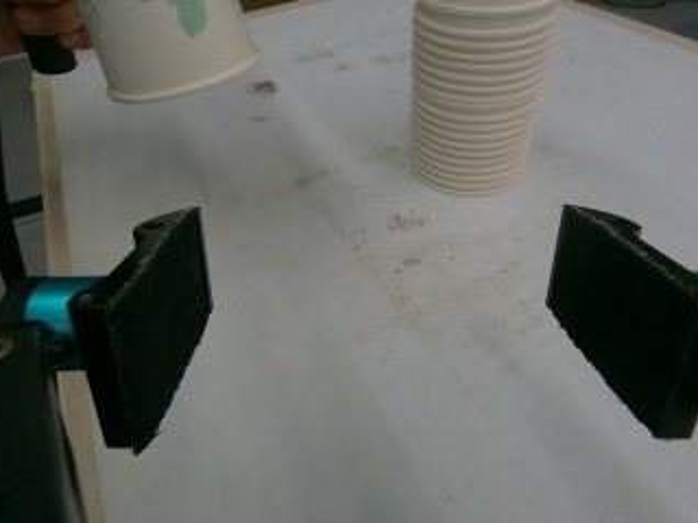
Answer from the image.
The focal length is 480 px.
Tell me which of the point at 474,262 and the point at 73,75 sits nearer to the lens.

The point at 474,262

Which is closer: the point at 587,345, the point at 426,290?

The point at 587,345

which is deeper the point at 350,31 or the point at 347,286

The point at 350,31

What's the distance from my viewpoint to the point at 271,212? (Unit: cm)

28.3 cm

Give an estimate of the distance between the point at 271,212 and the point at 474,262. (Unit: cm)

12.1 cm

Now find how far the point at 350,31 is from the point at 73,75. (Unit: cm)

27.3 cm

